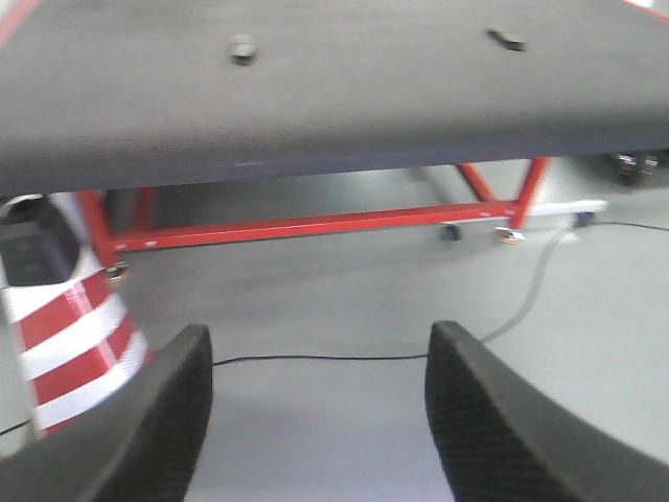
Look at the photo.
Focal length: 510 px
Of the spot at pixel [538, 484] and the grey floor at [315, 293], the camera is farther from the grey floor at [315, 293].
The red-and-white cone at [68, 335] appears at a camera distance of 85.4 cm.
From the lens, the spot at pixel [557, 220] is about 178.6 cm away.
